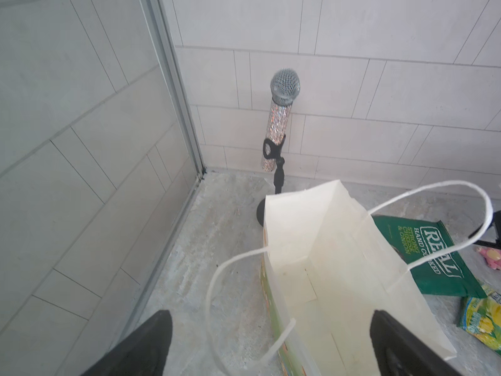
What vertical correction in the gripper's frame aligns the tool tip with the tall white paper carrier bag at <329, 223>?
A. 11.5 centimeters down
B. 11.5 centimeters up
A

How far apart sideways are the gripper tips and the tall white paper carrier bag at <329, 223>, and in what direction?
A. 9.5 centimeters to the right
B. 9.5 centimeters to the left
A

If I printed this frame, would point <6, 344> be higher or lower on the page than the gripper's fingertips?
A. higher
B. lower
B

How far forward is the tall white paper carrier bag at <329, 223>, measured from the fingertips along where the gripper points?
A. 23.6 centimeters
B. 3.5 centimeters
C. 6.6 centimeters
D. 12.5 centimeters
A

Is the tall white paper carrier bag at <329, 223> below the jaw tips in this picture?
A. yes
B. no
B

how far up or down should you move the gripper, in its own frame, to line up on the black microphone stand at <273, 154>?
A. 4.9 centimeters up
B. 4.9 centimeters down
B

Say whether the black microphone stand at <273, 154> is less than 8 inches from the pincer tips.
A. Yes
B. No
B

